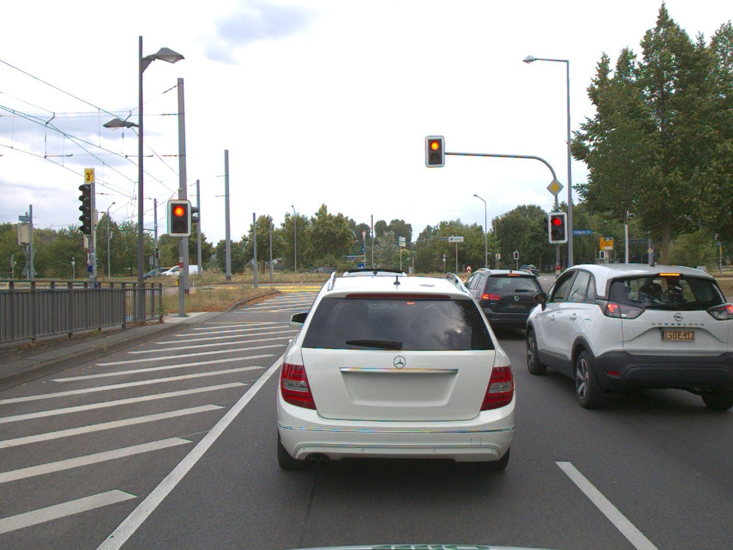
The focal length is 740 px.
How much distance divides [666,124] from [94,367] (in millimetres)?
27767

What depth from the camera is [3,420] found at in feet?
24.1

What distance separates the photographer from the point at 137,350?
13.5 m

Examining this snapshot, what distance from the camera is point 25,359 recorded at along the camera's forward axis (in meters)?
10.9

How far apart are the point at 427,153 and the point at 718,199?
18434 mm

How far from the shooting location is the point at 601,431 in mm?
7286

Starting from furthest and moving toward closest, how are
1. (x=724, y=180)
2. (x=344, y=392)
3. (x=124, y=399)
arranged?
1. (x=724, y=180)
2. (x=124, y=399)
3. (x=344, y=392)

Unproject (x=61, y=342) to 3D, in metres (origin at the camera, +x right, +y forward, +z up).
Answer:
(-4.98, 12.24, -1.05)

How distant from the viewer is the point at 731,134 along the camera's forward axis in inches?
1256

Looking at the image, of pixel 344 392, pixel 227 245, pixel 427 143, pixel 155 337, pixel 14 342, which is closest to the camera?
pixel 344 392

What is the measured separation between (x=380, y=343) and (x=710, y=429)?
4.19 metres

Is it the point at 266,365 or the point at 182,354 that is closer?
the point at 266,365

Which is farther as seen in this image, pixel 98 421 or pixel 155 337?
pixel 155 337

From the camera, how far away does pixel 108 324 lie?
14.8 metres

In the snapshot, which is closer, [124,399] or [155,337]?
[124,399]

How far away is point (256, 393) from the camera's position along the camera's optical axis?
29.3 ft

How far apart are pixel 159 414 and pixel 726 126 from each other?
3074 centimetres

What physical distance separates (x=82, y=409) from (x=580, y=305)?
5.74 m

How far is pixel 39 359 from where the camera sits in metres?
10.9

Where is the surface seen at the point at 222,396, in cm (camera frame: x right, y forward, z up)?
(-169, 878, -136)

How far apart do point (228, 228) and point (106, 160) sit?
29624mm

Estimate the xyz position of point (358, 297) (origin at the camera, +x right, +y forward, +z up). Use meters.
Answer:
(-0.05, 5.06, -0.15)

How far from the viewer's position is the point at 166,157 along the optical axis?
30.6 metres
